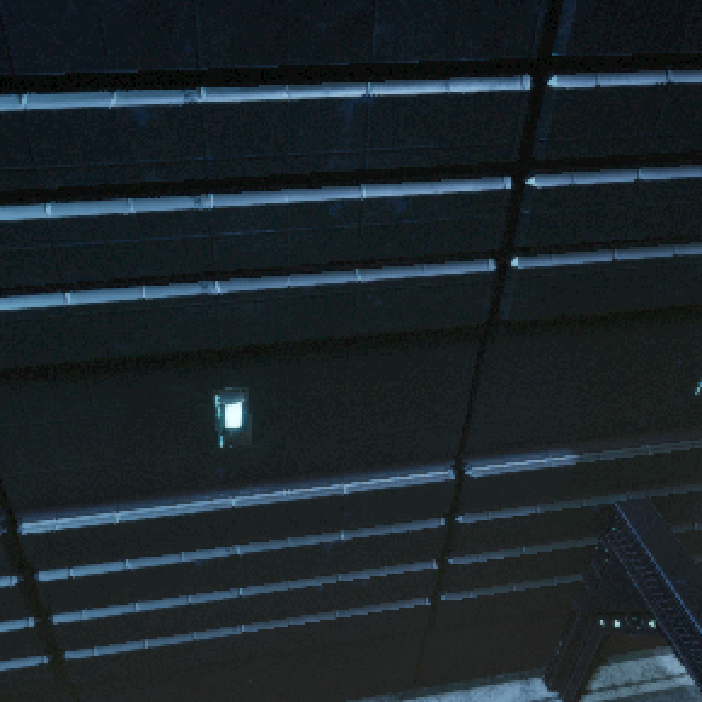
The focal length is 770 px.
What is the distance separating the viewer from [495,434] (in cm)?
1061

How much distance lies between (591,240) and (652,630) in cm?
605

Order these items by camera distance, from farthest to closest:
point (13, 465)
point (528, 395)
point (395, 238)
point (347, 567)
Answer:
point (347, 567)
point (528, 395)
point (13, 465)
point (395, 238)

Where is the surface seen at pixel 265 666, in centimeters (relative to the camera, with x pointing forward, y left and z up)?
(1253, 147, -543)

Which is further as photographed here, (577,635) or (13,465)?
(577,635)

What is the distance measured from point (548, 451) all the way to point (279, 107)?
20.4 ft

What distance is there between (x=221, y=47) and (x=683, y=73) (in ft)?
14.7

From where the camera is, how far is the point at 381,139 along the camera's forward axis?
7.72 m

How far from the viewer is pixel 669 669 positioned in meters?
14.8

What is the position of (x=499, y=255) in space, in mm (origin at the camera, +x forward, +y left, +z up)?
(9174, -1682, 1010)

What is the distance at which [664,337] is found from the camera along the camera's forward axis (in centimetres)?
1031

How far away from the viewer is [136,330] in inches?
323

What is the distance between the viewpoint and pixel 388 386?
969cm

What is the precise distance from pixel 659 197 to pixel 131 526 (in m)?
7.33

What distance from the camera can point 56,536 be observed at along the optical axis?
31.3ft

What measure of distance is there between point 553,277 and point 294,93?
11.8 ft

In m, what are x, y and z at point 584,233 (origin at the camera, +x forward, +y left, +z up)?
(8.86, -2.53, 1.20)

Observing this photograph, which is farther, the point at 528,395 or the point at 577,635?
the point at 577,635

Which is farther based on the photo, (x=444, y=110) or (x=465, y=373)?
(x=465, y=373)

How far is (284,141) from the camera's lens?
7506 mm

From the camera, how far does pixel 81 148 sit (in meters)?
7.09

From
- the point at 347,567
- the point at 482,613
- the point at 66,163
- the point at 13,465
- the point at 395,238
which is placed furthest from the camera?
the point at 482,613

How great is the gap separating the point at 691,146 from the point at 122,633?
9.58m
